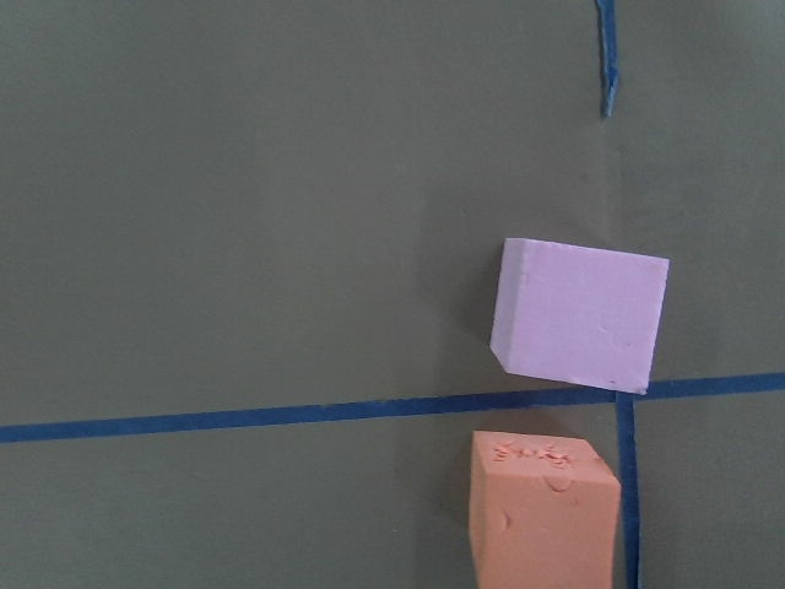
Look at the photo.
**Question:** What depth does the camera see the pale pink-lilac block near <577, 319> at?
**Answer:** about 25.1 cm

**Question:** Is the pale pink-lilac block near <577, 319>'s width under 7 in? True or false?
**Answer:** true

